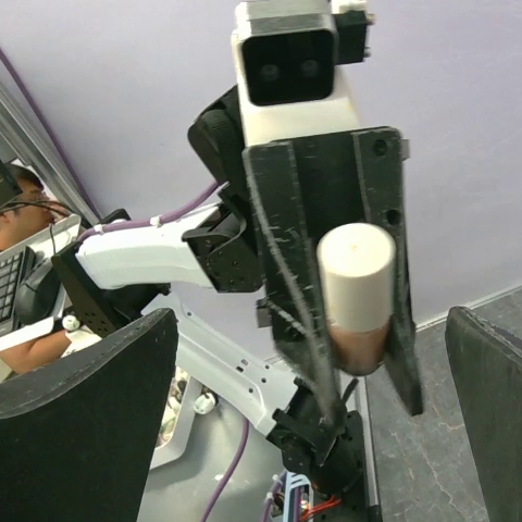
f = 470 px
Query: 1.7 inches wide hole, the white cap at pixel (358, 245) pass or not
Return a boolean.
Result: true
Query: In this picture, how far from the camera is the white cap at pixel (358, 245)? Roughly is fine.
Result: 6 inches
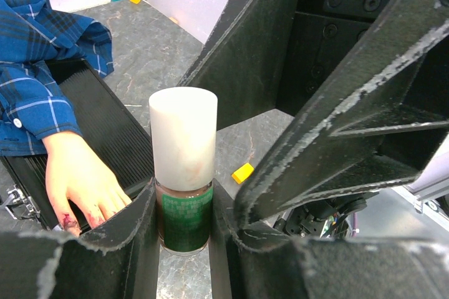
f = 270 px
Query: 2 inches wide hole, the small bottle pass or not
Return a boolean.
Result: true
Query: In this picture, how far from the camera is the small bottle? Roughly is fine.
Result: 3 inches
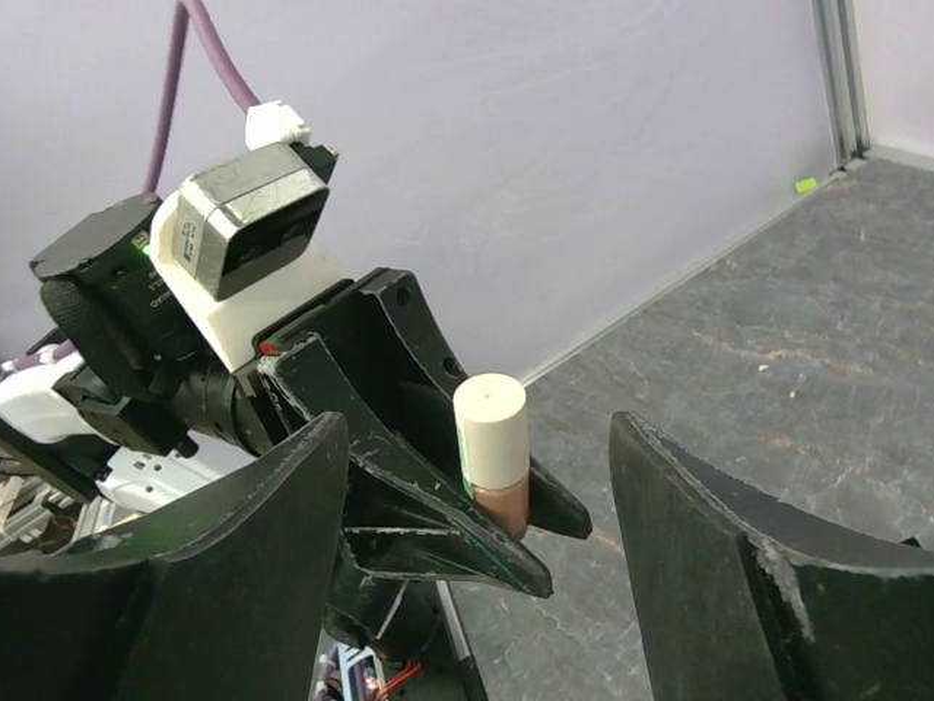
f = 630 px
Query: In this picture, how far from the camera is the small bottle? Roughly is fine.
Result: 8 inches
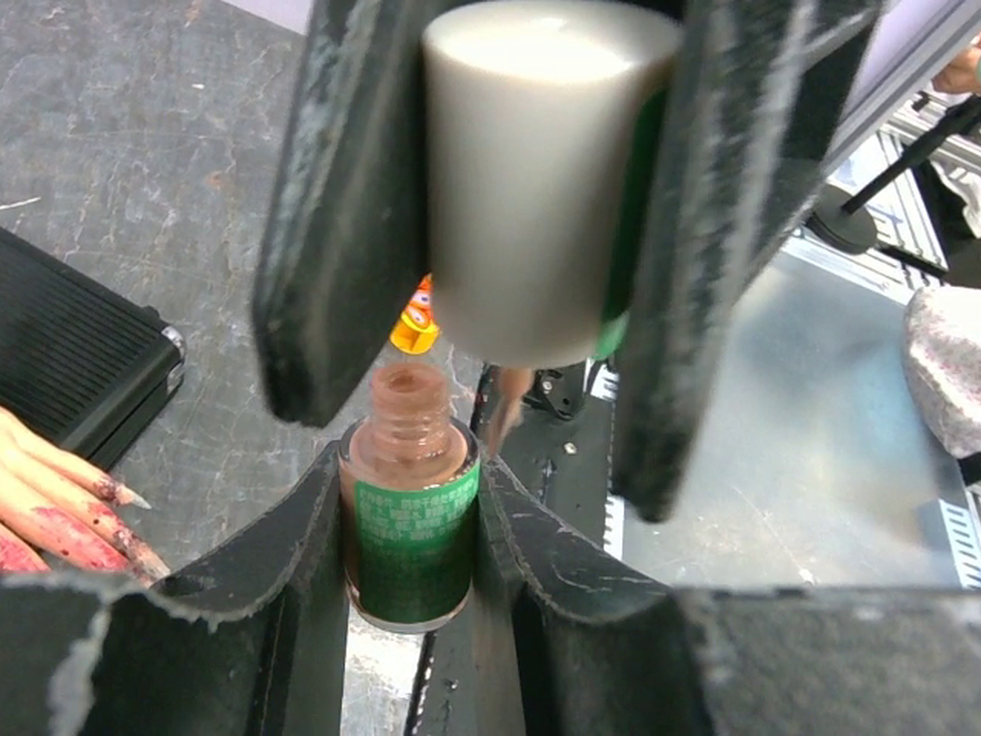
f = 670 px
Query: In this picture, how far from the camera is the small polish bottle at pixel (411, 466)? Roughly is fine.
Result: 4 inches
